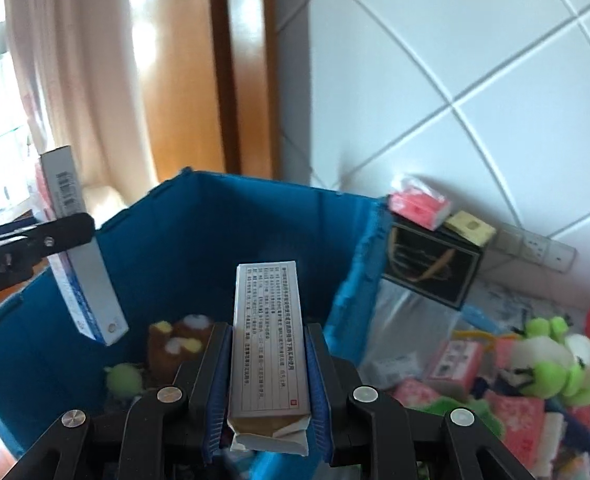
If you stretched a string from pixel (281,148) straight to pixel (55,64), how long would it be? Approximately 1050 mm.
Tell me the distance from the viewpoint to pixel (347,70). Approximately 714 mm.
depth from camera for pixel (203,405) Approximately 74 mm.
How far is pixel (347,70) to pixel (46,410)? Approximately 931 mm.
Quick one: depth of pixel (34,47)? Approximately 735 mm.
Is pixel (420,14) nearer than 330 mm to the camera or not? No.
